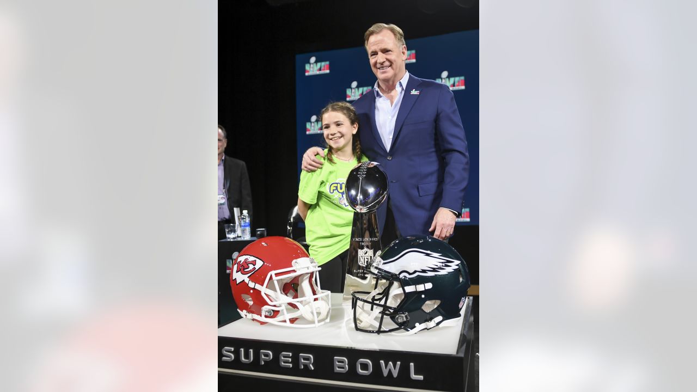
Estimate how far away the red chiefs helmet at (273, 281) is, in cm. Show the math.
Endpoints: (231, 293), (330, 293)
True span ~ 27.2 cm
Span in the image = 330 - 231 = 99 px
Focal length ~ 440 px
Distance = focal length * true span / span in the image = 440 * 27.2 / 99 = 120.9 cm
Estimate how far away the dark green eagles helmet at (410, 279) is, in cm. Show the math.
Endpoints: (351, 294), (468, 294)
True span ~ 30.1 cm
Span in the image = 468 - 351 = 117 px
Distance = focal length * true span / span in the image = 440 * 30.1 / 117 = 113.2 cm
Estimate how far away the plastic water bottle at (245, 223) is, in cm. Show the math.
Endpoints: (244, 210), (246, 239)
True span ~ 19.2 cm
Span in the image = sqrt((246 - 244)**2 + (239 - 210)**2) = 29 px
Distance = focal length * true span / span in the image = 440 * 19.2 / 29 = 291.3 cm
